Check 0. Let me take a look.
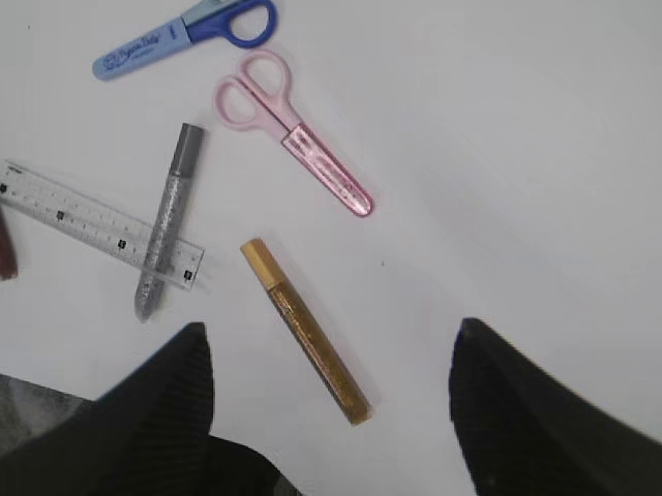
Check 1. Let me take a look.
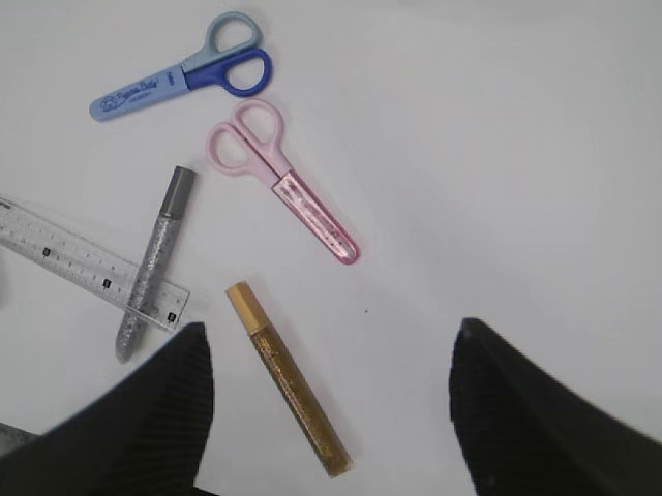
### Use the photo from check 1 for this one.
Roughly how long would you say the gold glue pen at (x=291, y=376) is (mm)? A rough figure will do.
127

